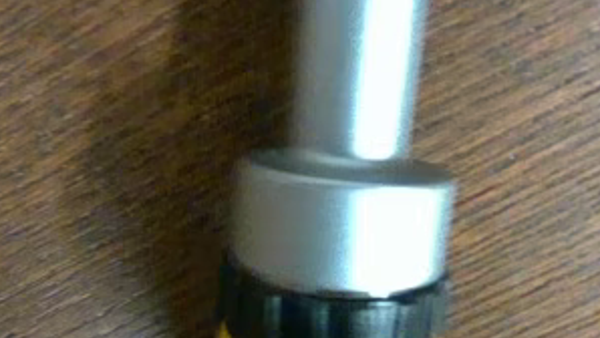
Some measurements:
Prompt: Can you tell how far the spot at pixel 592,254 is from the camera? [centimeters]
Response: 8

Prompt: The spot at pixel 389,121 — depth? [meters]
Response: 0.06

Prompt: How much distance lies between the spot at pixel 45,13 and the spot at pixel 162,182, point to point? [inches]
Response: 1

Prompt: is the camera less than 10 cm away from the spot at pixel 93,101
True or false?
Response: true

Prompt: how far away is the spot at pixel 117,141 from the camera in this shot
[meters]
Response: 0.08

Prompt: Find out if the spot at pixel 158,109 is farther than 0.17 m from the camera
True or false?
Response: false

